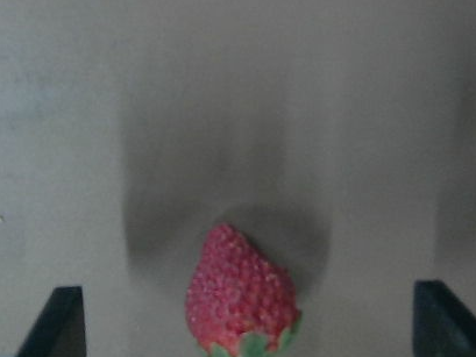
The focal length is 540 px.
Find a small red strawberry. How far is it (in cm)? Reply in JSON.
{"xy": [242, 312], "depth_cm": 13.9}
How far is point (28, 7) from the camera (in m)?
0.143
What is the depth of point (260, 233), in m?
0.163
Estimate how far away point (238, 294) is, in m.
0.141
